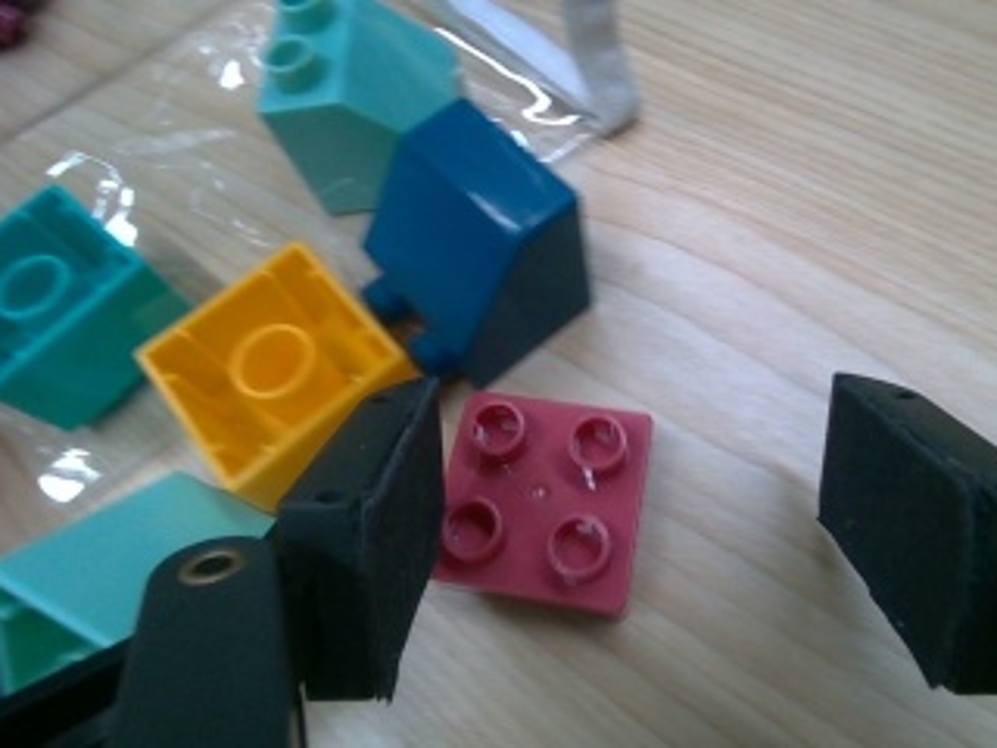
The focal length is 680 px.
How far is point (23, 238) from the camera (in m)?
0.123
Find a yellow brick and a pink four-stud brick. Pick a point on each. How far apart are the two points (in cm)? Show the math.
Yellow brick: pixel (266, 366), depth ≈ 10.8 cm
Pink four-stud brick: pixel (546, 506), depth ≈ 10.4 cm
Offset across the image ≈ 5.0 cm
Depth offset = 10.8 - 10.4 = 0.4 cm
Total distance = sqrt(offset across the image^2 + depth offset^2) = sqrt(5.0^2 + 0.4^2) = 5.0 cm
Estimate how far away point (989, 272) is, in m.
0.126
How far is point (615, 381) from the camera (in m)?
0.123
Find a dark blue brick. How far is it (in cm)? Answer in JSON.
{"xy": [484, 235], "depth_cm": 10.4}
